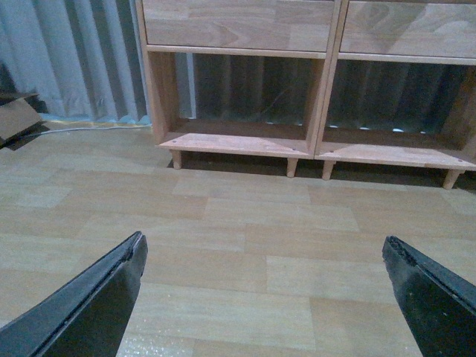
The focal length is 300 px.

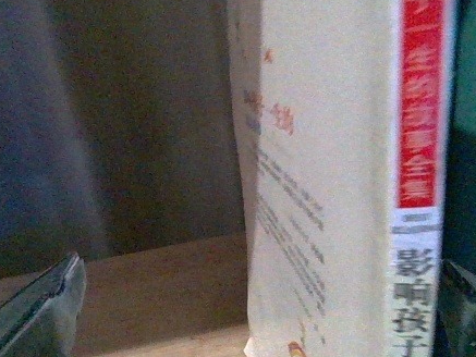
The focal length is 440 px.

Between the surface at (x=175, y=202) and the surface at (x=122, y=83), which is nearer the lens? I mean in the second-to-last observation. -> surface at (x=175, y=202)
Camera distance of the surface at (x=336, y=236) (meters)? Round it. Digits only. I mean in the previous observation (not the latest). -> 0.88
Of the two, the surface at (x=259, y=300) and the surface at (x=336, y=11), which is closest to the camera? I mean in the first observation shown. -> surface at (x=259, y=300)
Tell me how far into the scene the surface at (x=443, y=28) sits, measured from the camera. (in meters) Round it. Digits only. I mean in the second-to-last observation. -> 0.84
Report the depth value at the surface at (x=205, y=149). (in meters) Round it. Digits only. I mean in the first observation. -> 1.24
